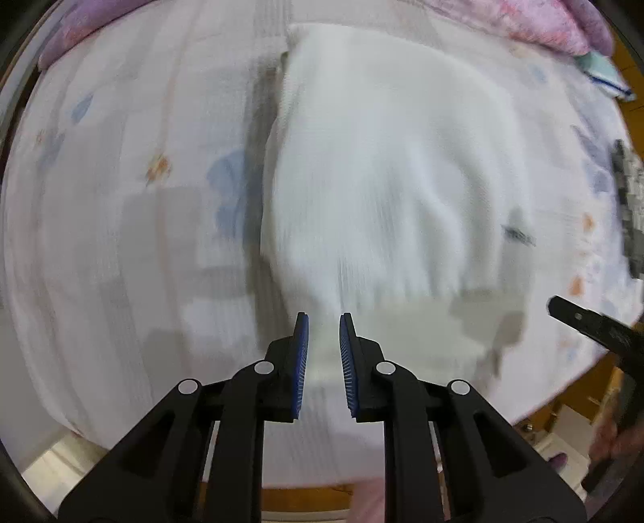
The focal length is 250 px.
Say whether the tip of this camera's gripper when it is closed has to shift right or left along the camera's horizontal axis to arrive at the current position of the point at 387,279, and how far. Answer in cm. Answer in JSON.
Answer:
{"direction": "right", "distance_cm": 6.1}

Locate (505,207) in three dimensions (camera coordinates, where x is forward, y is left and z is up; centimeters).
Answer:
(22.2, -21.1, 5.9)

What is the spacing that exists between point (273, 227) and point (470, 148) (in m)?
0.23

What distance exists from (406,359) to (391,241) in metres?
0.12

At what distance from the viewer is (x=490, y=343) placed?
0.771 feet

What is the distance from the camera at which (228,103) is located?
234 mm

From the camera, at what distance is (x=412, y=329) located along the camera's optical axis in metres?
0.23

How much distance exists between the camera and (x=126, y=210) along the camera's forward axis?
0.24m

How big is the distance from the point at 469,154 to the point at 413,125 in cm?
7.0

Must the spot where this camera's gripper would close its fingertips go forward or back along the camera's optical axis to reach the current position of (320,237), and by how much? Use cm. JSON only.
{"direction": "forward", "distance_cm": 7.8}

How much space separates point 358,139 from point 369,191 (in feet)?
0.16

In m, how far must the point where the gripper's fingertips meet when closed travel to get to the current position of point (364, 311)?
0.11

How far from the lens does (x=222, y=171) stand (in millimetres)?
238

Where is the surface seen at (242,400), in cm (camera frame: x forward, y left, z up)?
(6.1, 2.4, -4.2)

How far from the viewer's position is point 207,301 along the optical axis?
24.4cm

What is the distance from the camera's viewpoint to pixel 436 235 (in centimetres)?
22.2

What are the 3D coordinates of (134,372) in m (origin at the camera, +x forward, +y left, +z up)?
(0.248, 0.270, -0.163)

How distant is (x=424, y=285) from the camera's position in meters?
0.23

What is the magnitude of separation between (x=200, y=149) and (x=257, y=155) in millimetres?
73

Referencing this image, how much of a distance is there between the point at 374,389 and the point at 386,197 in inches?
7.24

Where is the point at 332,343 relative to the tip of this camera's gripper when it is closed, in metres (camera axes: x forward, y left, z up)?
(0.095, -0.010, -0.047)

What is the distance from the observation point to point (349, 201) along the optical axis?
8.32 inches
